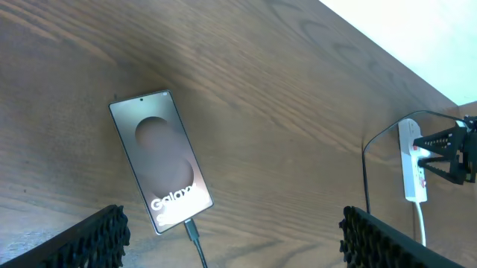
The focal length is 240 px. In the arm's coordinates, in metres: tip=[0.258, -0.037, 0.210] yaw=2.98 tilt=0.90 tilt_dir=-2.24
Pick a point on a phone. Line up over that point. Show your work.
Phone: pixel (151, 131)
Going straight down, the gripper lands at: (138, 210)
Gap right in the image ~ 0.001 m
Gap up in the image ~ 0.092 m
Image right, in the arm's axes = (cos(yaw), sin(yaw)) = (cos(2.98), sin(2.98)) = (-0.987, 0.161)
Image up, in the arm's axes = (-sin(yaw), cos(yaw)) = (-0.161, -0.987)
Move = gap right * image right + gap up * image up = 0.001 * (-0.987, 0.161) + 0.092 * (-0.161, -0.987) = (-0.016, -0.091) m
Goal = tip + move = (0.258, -0.037) + (-0.016, -0.091) = (0.242, -0.128) m
Length of the move = sqrt((-0.016)**2 + (-0.091)**2) = 0.092 m
Lined up before the move (within 0.02 m)? 0.092 >= 0.02, so no
